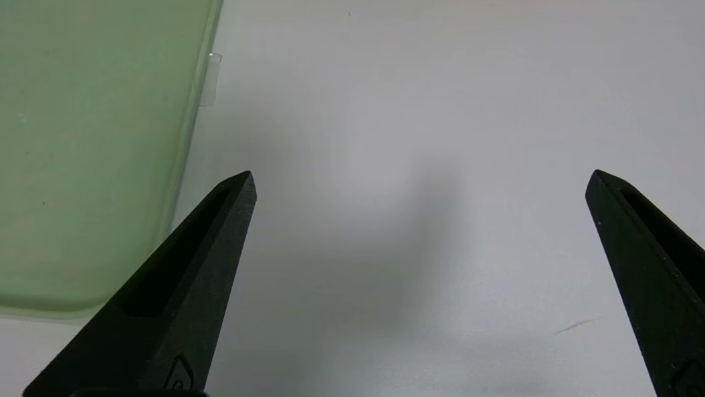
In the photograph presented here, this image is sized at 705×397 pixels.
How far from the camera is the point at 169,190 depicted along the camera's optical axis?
8.35 inches

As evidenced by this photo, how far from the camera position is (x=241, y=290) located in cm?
20.2

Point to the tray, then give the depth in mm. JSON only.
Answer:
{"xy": [51, 126], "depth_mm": 219}

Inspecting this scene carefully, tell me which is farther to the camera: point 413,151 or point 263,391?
point 413,151

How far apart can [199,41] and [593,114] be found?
22.1 cm

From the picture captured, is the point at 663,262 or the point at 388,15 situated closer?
the point at 663,262

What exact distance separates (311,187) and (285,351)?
0.254 ft

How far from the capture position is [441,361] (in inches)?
7.74

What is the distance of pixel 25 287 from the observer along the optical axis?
0.198m

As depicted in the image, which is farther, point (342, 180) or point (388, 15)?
point (388, 15)

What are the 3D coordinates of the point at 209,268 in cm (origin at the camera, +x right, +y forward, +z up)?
(-2.9, 8.9, -1.4)

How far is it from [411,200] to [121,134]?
0.146m

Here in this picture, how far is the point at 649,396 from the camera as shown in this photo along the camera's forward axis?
195 millimetres

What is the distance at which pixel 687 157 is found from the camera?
23.3 cm

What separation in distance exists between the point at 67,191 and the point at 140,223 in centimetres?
3.8

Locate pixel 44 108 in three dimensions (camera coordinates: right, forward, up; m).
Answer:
(-0.150, 0.222, 0.044)

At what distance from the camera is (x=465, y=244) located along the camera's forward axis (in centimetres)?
21.3

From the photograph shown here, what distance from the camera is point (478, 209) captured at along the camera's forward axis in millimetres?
219
